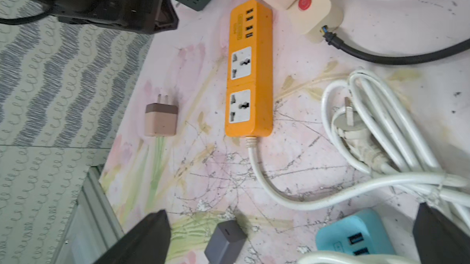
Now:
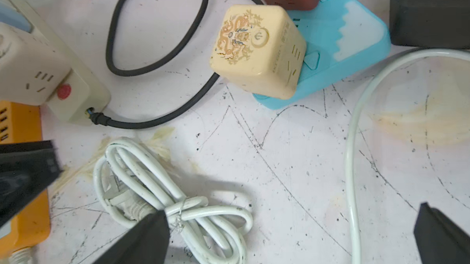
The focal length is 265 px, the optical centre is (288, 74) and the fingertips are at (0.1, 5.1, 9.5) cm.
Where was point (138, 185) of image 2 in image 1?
[379, 129]
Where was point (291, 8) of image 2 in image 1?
out of view
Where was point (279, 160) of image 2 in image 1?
out of view
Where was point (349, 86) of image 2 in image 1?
out of view
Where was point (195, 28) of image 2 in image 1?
out of view
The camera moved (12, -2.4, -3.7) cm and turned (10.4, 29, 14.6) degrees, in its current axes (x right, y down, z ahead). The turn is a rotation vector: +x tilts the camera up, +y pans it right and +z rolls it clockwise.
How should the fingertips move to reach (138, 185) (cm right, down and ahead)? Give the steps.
Match in image 1: (379, 129)
Lens distortion: small
With the camera's turn undone = (379, 129) rotated by (-10.4, -29, -14.6) degrees = (260, 170)
Disparity in x = 260 - 138 = 122 px
Pixels from centre = 260 - 288 = -28 px
Depth = (focal length * move right - pixels from centre * move ahead) / disparity = (265 * 12 - (-28) * (-3.7)) / 122 = (3180 - 103.6) / 122 = 3076.4 / 122 = 25.2 cm
Right of the camera: about -14.3 cm
Down from the camera: about 9.9 cm
From the fingertips = (right, down, depth) - fingertips = (-14.3, 9.9, 25.2) - (0.1, 5.1, 9.5) = (-14.4, 4.8, 15.7) cm
Would closing now pinch that exact spot? no
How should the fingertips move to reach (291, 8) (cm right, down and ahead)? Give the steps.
Match in image 1: out of view, so can't triangulate
Depth by eye: about 25.9 cm
Right of the camera: about 0.4 cm
Down from the camera: about -6.0 cm
From the fingertips = (right, down, depth) - fingertips = (0.4, -6.0, 25.9) - (0.1, 5.1, 9.5) = (0.3, -11.1, 16.4) cm
Would closing now pinch that exact spot? no
